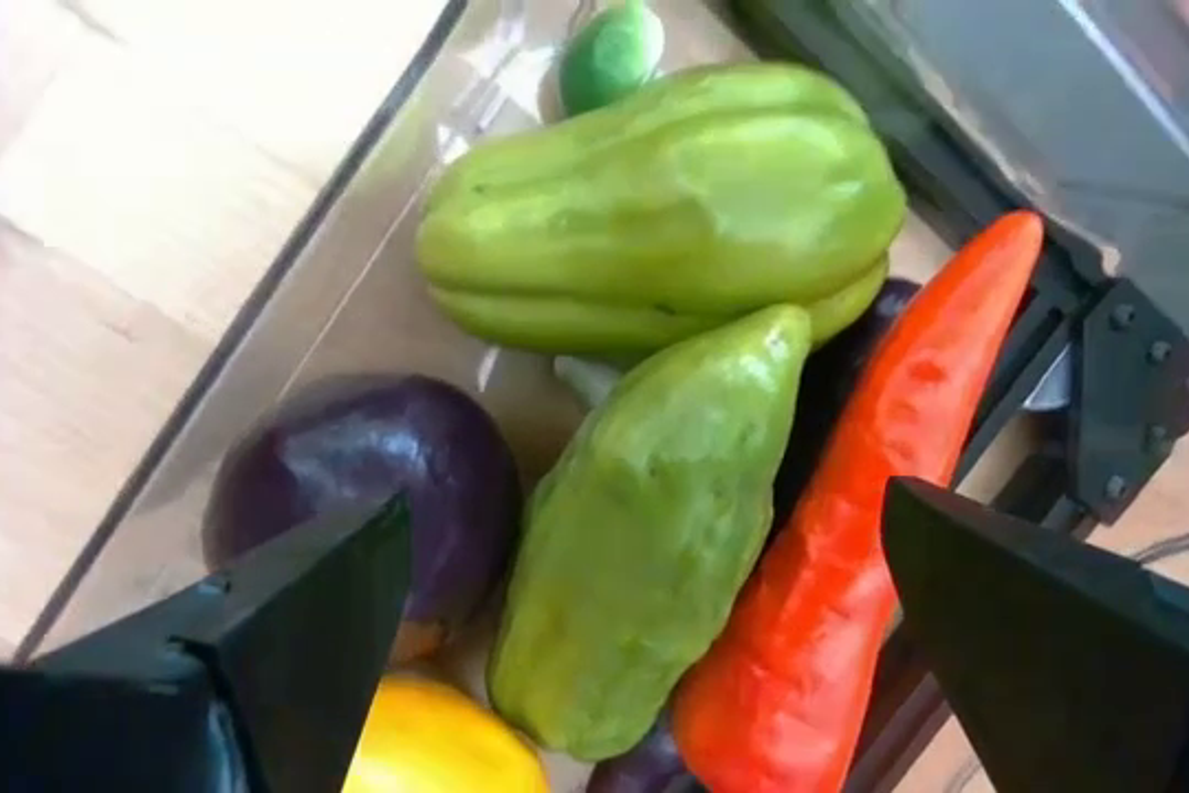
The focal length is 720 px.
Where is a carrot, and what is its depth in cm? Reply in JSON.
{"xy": [859, 529], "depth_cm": 15.0}
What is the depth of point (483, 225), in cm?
14.5
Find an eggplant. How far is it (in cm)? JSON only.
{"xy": [364, 474], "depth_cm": 14.3}
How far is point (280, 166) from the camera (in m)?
0.173
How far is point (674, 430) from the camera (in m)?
0.129
